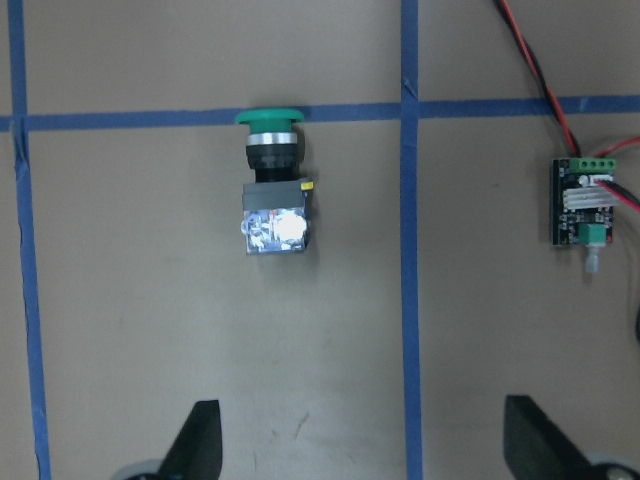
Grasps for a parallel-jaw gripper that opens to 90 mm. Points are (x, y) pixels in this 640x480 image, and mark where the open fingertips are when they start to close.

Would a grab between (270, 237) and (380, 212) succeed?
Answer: No

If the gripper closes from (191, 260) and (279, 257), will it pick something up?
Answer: No

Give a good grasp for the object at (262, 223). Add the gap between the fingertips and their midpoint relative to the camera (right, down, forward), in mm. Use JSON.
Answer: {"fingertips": [[231, 187], [331, 182]], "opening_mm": 59, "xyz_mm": [-24, -33, 272]}

